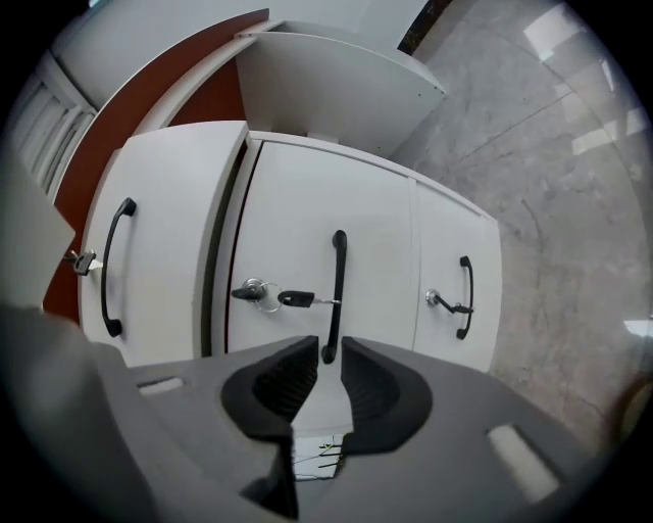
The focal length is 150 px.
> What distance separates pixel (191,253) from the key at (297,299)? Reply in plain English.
They're about 0.089 meters apart.
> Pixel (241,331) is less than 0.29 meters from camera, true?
Yep.
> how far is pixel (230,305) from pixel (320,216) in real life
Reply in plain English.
Roughly 0.120 meters.
